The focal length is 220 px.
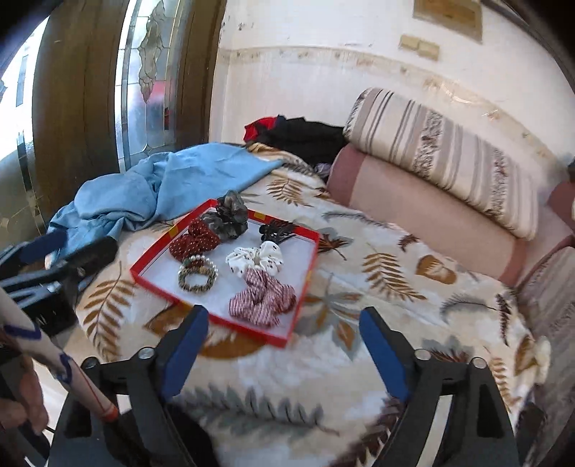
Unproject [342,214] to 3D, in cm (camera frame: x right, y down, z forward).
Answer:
(16.7, -9.5, 60.9)

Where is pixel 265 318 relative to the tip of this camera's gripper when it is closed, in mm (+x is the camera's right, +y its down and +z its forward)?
(-26, 56, 150)

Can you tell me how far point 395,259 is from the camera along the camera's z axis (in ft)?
1.581

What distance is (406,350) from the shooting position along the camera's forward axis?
75 mm

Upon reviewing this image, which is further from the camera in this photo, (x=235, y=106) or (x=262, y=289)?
(x=235, y=106)

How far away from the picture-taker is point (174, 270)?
33.6cm

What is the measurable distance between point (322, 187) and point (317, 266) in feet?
1.286

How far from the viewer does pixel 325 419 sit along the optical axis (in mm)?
201

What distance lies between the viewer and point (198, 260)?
34.4cm

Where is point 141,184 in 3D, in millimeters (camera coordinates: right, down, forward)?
(-351, -157, 447)

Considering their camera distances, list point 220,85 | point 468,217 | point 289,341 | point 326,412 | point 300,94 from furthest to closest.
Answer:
point 220,85 > point 300,94 > point 468,217 > point 289,341 > point 326,412

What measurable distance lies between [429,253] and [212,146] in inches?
32.52

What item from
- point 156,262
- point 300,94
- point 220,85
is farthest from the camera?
point 220,85

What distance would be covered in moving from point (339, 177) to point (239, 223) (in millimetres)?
442

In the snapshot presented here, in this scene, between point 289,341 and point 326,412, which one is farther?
point 289,341

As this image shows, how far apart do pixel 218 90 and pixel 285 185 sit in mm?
920

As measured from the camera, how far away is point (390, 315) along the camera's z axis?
35.1 cm

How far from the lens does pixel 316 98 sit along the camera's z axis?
0.841 metres

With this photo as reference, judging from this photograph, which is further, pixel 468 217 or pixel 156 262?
pixel 468 217

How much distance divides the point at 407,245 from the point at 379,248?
0.118 metres

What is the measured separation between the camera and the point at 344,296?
1.229ft

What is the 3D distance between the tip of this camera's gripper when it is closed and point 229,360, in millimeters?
171

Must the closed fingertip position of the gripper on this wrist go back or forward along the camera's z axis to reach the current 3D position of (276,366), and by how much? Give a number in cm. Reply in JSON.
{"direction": "forward", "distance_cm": 12.2}

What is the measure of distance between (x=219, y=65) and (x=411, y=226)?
4.268 feet

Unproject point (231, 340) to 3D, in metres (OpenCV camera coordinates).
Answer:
(-0.069, 0.122, 0.268)

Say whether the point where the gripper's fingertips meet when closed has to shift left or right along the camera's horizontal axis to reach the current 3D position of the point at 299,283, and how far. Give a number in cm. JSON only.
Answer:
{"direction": "right", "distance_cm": 2.6}

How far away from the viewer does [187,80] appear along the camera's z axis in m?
0.846
